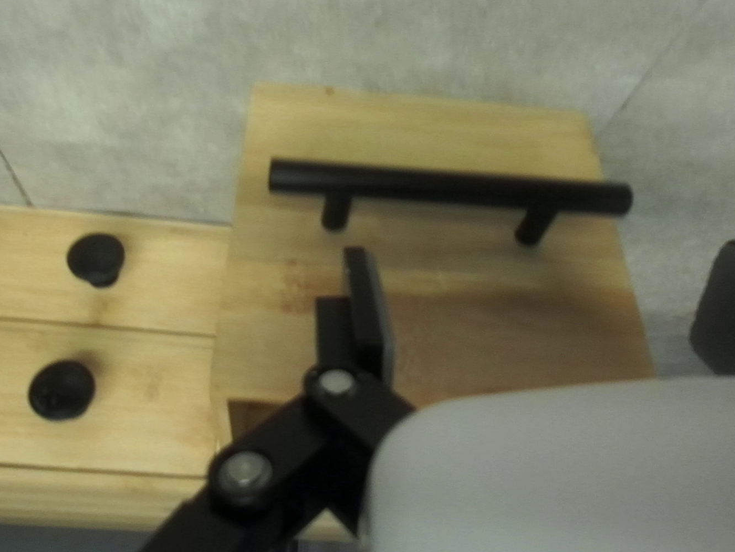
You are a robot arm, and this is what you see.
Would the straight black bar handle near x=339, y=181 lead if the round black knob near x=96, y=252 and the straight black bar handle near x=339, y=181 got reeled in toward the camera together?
yes

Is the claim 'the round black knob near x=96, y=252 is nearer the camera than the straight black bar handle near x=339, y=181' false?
yes

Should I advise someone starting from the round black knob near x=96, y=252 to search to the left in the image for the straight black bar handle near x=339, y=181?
no

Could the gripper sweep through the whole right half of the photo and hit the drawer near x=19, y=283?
no

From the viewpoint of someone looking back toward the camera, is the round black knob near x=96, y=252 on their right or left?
right

